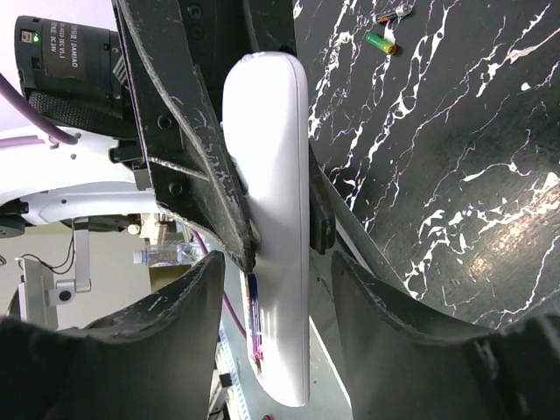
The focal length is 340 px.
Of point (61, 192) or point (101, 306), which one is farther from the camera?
point (101, 306)

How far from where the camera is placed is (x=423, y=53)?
320 millimetres

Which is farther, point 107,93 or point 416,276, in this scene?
point 416,276

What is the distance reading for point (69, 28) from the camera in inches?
7.71

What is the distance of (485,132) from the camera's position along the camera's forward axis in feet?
0.889

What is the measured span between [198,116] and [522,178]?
0.242 m

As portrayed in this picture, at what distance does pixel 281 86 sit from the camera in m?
0.094

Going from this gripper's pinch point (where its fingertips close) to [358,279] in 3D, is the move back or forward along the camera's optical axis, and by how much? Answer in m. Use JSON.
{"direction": "back", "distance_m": 0.044}

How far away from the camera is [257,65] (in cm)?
9.9

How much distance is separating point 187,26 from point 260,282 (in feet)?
0.358

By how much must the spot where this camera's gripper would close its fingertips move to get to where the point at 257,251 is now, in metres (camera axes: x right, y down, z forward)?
(-0.007, -0.006, -0.032)

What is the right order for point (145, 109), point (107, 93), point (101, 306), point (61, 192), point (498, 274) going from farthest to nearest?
1. point (101, 306)
2. point (61, 192)
3. point (498, 274)
4. point (107, 93)
5. point (145, 109)

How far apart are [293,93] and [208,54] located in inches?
2.87

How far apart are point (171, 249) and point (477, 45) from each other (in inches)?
31.07

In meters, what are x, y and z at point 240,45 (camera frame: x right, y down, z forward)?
(-0.019, -0.075, 0.152)

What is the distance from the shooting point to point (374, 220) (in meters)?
0.379

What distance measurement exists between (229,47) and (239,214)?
87 millimetres

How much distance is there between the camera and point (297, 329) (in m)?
0.128

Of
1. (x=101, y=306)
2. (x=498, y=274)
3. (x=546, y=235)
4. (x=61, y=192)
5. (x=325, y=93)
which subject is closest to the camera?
(x=546, y=235)

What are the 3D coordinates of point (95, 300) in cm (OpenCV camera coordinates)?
(-121.9, 56.4, 220.8)

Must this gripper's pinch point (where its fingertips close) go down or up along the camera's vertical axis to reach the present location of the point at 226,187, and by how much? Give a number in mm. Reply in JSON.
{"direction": "up", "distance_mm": 28}

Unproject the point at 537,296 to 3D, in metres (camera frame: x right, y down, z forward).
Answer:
(0.180, 0.058, 0.239)

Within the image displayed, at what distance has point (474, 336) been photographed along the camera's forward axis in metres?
0.042

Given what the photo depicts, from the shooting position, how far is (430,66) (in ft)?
1.031

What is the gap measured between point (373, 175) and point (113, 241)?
2602 mm

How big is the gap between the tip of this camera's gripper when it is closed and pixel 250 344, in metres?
0.040

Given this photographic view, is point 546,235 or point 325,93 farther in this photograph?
point 325,93
